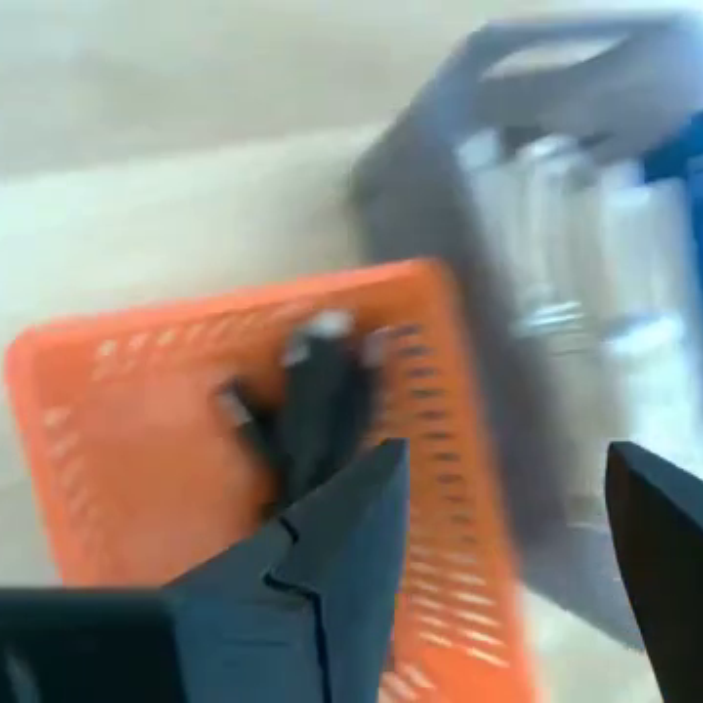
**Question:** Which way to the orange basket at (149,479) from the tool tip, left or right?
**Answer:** left

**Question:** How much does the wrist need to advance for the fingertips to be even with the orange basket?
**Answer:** 6.8 cm

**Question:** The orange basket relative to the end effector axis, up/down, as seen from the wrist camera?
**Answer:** down 4.3 cm

